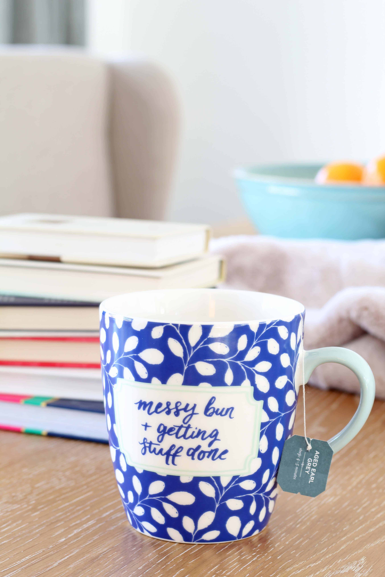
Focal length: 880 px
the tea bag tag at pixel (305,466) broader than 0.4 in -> yes
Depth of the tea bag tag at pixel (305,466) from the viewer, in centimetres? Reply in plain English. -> The distance from the camera to the tea bag tag at pixel (305,466) is 44.8 cm.
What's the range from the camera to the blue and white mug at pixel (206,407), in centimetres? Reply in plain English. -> The blue and white mug at pixel (206,407) sits 41.7 cm from the camera.
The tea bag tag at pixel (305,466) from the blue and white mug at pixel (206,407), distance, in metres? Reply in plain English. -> Measured in 3D, the distance from the tea bag tag at pixel (305,466) to the blue and white mug at pixel (206,407) is 0.069 m.
